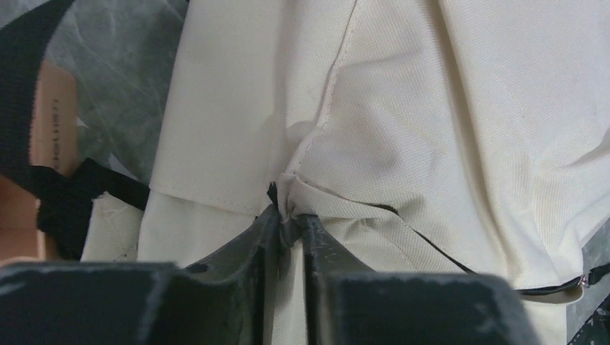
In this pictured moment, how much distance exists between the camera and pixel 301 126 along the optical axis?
135 millimetres

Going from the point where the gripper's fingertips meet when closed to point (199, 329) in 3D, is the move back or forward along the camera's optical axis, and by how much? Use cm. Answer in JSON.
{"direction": "back", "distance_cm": 10.4}

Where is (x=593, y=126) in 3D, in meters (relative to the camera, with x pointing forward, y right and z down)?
(0.156, 0.147, -0.024)

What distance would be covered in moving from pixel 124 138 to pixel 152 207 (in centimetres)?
4.8

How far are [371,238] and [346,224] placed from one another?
0.053 ft

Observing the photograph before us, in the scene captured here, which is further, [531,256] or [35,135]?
[531,256]

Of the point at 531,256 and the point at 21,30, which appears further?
the point at 531,256

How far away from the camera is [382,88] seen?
0.430 feet

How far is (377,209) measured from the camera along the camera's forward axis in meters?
0.135

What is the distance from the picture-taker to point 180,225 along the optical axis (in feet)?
0.492

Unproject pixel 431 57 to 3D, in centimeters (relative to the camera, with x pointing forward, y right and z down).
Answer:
(13.2, 5.4, -5.0)

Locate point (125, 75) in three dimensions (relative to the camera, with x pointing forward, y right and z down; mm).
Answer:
(165, -96, -53)

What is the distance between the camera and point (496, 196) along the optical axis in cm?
14.7

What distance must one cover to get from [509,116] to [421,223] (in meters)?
0.064

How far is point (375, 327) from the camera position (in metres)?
0.030

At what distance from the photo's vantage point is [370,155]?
131 mm

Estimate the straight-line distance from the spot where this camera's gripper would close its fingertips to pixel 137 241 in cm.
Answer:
7.7

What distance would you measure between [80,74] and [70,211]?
2.91 inches

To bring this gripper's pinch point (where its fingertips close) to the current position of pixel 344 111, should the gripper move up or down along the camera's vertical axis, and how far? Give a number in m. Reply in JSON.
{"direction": "up", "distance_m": 0.045}

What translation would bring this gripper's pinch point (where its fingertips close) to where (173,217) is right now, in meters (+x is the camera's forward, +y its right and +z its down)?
(0.000, -0.057, 0.003)

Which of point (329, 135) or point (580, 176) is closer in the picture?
point (329, 135)

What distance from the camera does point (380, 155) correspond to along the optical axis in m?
0.131

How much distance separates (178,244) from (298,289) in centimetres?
6.3

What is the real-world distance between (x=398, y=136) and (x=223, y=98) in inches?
3.13

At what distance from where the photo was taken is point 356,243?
0.143 metres
